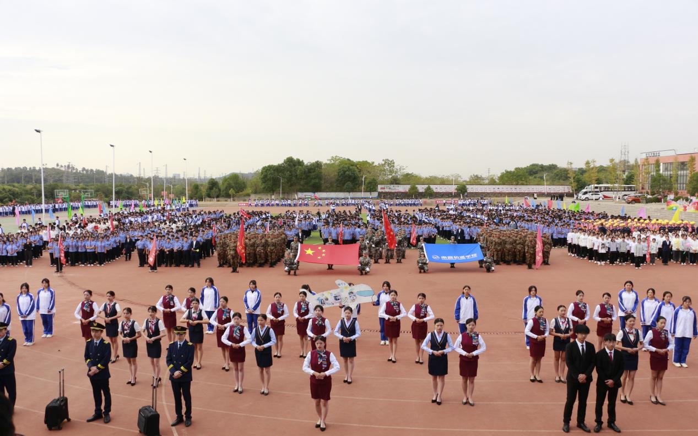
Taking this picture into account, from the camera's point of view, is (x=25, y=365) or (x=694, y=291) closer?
(x=25, y=365)

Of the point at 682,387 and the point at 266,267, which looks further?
the point at 266,267

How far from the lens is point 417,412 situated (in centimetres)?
738

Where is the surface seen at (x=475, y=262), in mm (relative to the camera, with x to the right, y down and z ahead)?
(5532, 1945, 21922)

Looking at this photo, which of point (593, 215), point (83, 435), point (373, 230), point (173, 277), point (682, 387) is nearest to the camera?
point (83, 435)

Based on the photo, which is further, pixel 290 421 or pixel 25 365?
pixel 25 365

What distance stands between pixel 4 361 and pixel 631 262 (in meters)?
22.3

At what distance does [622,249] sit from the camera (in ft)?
68.9

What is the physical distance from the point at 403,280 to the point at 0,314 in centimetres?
1182

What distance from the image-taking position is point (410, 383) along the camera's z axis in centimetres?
853

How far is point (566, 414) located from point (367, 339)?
5.12 m

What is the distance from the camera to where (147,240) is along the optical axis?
69.8 feet

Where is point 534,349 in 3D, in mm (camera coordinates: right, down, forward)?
(3116, 2205, 8391)

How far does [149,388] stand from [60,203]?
58.9 meters

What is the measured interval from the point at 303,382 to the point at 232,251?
12002mm

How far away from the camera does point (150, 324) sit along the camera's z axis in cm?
838

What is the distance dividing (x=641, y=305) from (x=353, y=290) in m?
5.53

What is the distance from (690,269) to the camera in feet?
65.0

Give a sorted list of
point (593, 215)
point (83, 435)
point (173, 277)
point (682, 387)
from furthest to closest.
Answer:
point (593, 215)
point (173, 277)
point (682, 387)
point (83, 435)

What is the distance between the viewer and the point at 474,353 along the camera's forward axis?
290 inches

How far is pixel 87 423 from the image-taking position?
7.14 m

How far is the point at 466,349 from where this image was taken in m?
7.43

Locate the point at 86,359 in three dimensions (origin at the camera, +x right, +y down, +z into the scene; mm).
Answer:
(-3801, 2048, 7246)
